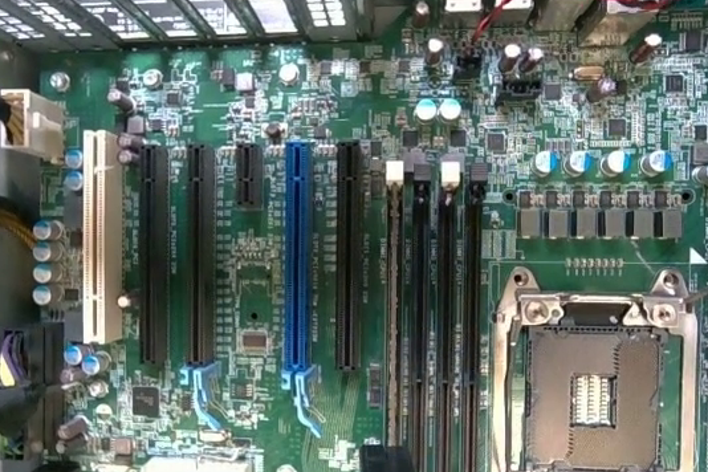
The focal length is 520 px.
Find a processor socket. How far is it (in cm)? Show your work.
Location: (593, 398)
Endpoints: (492, 387), (696, 391)
Size in pixels = √((696 − 492)² + (391 − 387)²) = 204 px
Physical size ≈ 7.8 cm
Distance from the camera = focal length × physical size ÷ size in pixels = 520 × 7.8 ÷ 204 = 19.9 cm
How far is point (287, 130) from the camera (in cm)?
21.6
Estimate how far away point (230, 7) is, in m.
0.187
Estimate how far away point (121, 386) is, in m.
0.224
